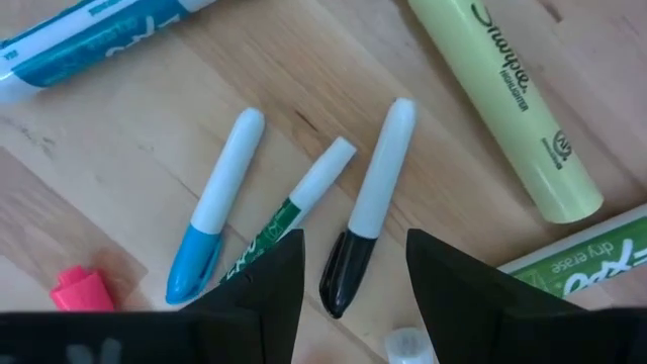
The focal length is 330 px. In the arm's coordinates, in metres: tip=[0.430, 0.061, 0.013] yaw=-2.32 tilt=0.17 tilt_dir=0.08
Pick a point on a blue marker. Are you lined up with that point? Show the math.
Blue marker: at (196, 258)
Spot straight below the gripper: (357, 225)
Error right in the picture: about -0.064 m
Error up in the picture: about -0.016 m
Picture right, in the arm's axes = (cos(yaw), sin(yaw)) = (cos(-2.32), sin(-2.32)) = (-0.681, -0.732)
Picture up, in the arm's axes = (-sin(yaw), cos(yaw)) = (0.732, -0.681)
Move = error right * picture right + error up * picture up = -0.064 * (-0.681, -0.732) + (-0.016) * (0.732, -0.681) = (0.032, 0.058) m
Target = tip + move = (0.430, 0.061) + (0.032, 0.058) = (0.462, 0.119) m
Length of the move = sqrt(0.032^2 + 0.058^2) = 0.066 m
Lined up (within 0.02 m)? 0.066 >= 0.02, so no
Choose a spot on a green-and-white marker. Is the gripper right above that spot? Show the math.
Green-and-white marker: at (598, 253)
Spot straight below the gripper: (357, 225)
Error right in the picture: about 0.082 m
Error up in the picture: about -0.004 m
Picture right, in the arm's axes = (cos(yaw), sin(yaw)) = (cos(-2.32), sin(-2.32)) = (-0.681, -0.732)
Picture up, in the arm's axes = (-sin(yaw), cos(yaw)) = (0.732, -0.681)
Move = error right * picture right + error up * picture up = 0.082 * (-0.681, -0.732) + (-0.004) * (0.732, -0.681) = (-0.059, -0.057) m
Target = tip + move = (0.430, 0.061) + (-0.059, -0.057) = (0.371, 0.004) m
Length of the move = sqrt((-0.059)^2 + (-0.057)^2) = 0.082 m
Lined up (within 0.02 m)? 0.082 >= 0.02, so no
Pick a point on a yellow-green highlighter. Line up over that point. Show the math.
Yellow-green highlighter: at (463, 30)
Spot straight below the gripper: (357, 225)
Error right in the picture: about 0.030 m
Error up in the picture: about 0.066 m
Picture right, in the arm's axes = (cos(yaw), sin(yaw)) = (cos(-2.32), sin(-2.32)) = (-0.681, -0.732)
Picture up, in the arm's axes = (-sin(yaw), cos(yaw)) = (0.732, -0.681)
Move = error right * picture right + error up * picture up = 0.030 * (-0.681, -0.732) + 0.066 * (0.732, -0.681) = (0.028, -0.067) m
Target = tip + move = (0.430, 0.061) + (0.028, -0.067) = (0.458, -0.006) m
Length of the move = sqrt(0.028^2 + (-0.067)^2) = 0.073 m
Already lined up (within 0.02 m)? 0.073 >= 0.02, so no
